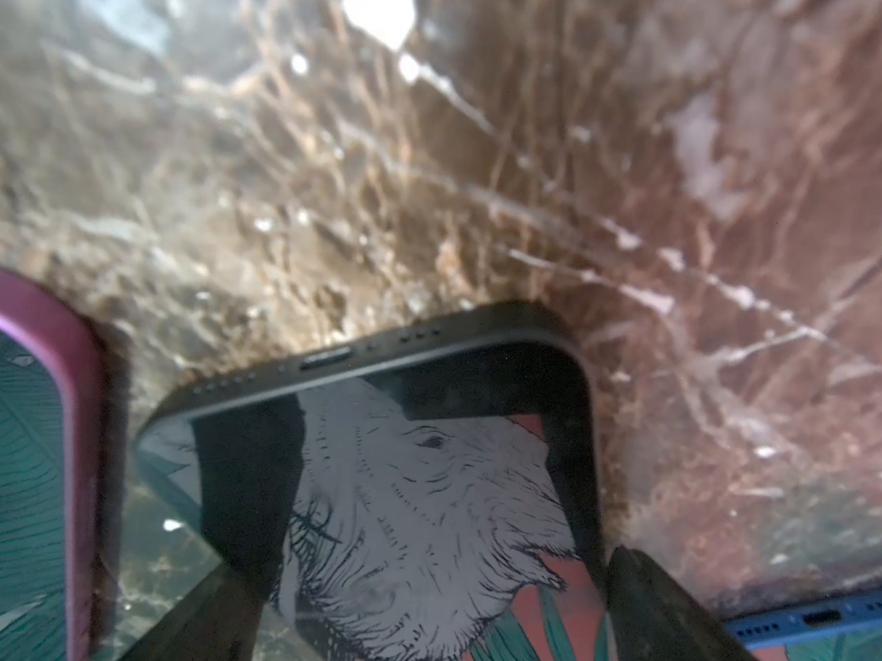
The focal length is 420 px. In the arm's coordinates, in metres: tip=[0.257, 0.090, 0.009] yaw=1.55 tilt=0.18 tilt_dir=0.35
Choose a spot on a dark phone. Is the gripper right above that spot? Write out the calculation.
Dark phone: at (418, 463)
Going straight down, the gripper lands at: (432, 566)
Error right in the image: about -0.002 m
Error up in the image: about 0.041 m
Image right, in the arm's axes = (cos(yaw), sin(yaw)) = (cos(1.55), sin(1.55)) = (0.021, 1.000)
Image up, in the arm's axes = (-sin(yaw), cos(yaw)) = (-1.000, 0.021)
Move = error right * image right + error up * image up = -0.002 * (0.021, 1.000) + 0.041 * (-1.000, 0.021) = (-0.041, -0.001) m
New position = tip + move = (0.257, 0.090) + (-0.041, -0.001) = (0.216, 0.089) m
Distance to move = sqrt((-0.041)^2 + (-0.001)^2) = 0.041 m
Lined up (within 0.02 m)? 0.041 >= 0.02, so no
